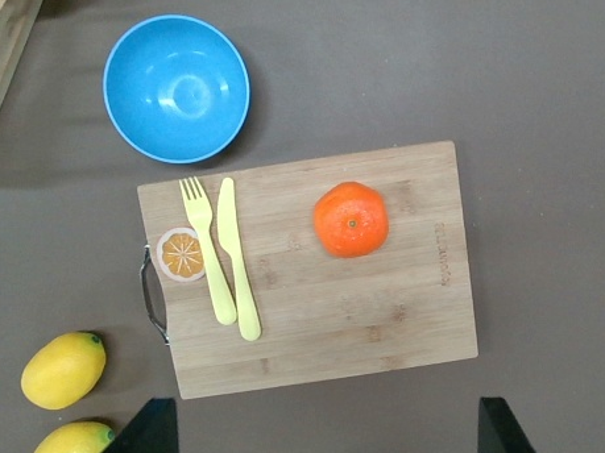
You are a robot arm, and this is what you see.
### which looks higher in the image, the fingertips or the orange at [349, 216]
the orange at [349, 216]

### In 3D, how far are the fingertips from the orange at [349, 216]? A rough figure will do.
0.31 m

